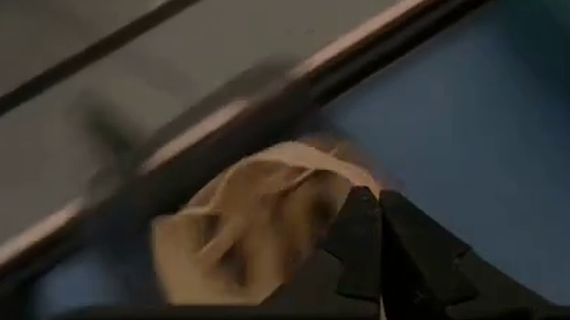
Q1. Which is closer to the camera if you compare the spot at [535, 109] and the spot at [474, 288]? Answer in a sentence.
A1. In the depth comparison of the spot at [535, 109] and the spot at [474, 288], the closer one is the spot at [474, 288].

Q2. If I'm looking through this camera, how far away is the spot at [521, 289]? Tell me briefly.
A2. The depth of the spot at [521, 289] is 6.0 cm.

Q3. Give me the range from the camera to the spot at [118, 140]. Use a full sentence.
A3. The distance from the camera to the spot at [118, 140] comes out to 29.7 cm.

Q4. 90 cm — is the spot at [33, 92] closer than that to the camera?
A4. No

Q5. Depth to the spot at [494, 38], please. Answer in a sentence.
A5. The spot at [494, 38] appears at a camera distance of 31.5 cm.

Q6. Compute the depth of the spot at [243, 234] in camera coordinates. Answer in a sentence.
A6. The range from the camera to the spot at [243, 234] is 27.9 cm.

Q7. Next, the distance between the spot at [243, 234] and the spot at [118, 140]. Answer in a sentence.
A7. The distance from the spot at [243, 234] to the spot at [118, 140] is 9.8 cm.

